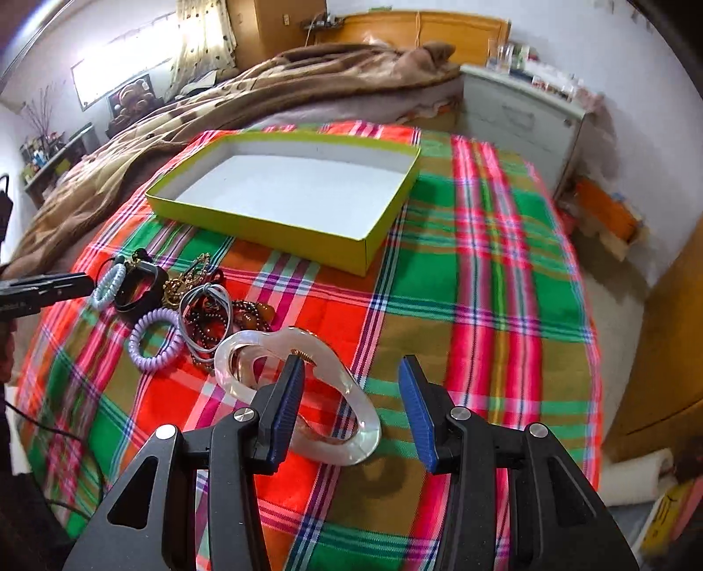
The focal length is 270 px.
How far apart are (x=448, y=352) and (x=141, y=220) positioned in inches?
14.21

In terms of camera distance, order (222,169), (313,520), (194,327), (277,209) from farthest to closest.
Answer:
1. (222,169)
2. (277,209)
3. (194,327)
4. (313,520)

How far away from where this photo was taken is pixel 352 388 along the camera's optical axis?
0.109 meters

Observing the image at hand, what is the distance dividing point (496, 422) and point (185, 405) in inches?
7.15

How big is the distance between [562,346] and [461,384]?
83mm

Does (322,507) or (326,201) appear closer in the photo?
(322,507)

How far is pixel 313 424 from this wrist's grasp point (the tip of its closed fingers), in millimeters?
37

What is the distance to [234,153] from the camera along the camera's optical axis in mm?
319

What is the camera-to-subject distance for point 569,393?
120 mm

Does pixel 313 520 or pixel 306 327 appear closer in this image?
pixel 313 520

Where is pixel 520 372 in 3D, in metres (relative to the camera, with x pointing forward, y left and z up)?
(0.135, -0.104, -0.047)

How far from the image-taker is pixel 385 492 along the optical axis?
0.106m

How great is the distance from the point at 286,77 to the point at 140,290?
1044 mm

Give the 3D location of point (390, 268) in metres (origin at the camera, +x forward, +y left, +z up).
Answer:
(0.186, -0.028, 0.019)

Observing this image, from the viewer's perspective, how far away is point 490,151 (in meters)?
0.291

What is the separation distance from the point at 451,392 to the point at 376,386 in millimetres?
42

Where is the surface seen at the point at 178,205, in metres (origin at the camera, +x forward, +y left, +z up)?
(0.207, 0.161, 0.084)

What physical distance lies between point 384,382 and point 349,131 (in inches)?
12.63

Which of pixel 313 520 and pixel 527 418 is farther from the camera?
pixel 527 418

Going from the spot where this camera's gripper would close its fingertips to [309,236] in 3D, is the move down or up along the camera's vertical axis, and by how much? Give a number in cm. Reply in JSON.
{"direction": "up", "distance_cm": 7.3}

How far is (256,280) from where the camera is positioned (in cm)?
18.6

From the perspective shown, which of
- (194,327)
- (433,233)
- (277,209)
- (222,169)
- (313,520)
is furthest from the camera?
(222,169)

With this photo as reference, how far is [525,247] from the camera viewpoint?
0.615 feet

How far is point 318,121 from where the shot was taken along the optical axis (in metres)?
0.528

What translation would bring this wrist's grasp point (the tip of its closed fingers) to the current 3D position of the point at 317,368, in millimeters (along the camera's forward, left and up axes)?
(-15, 15, 4)

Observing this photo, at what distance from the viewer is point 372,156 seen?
0.255m

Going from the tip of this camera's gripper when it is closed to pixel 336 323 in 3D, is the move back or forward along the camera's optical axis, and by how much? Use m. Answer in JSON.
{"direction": "forward", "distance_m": 0.034}
